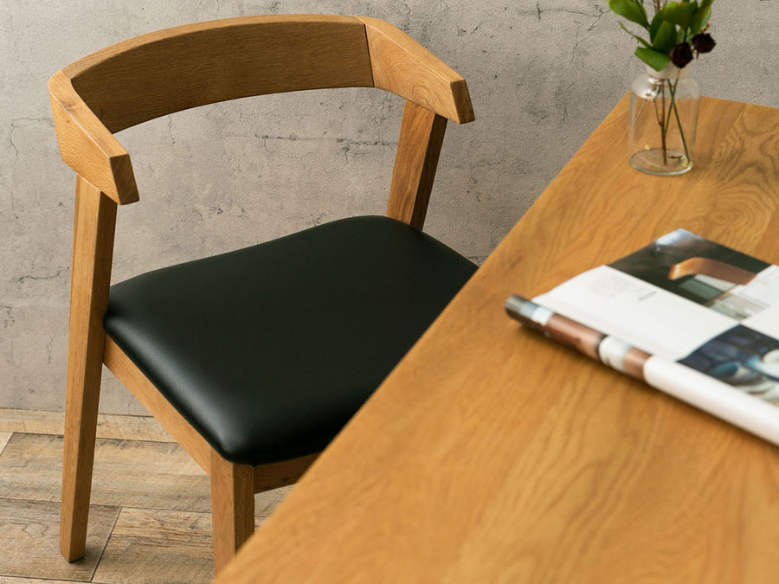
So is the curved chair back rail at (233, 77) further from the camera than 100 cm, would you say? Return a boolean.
True

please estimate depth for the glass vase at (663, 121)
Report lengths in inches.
58.4 in.

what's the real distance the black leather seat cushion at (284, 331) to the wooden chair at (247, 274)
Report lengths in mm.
134 mm.

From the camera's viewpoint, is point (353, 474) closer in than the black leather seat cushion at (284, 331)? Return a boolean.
True

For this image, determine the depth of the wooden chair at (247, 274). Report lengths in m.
1.699 m.

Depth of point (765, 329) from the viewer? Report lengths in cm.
121.1 cm.

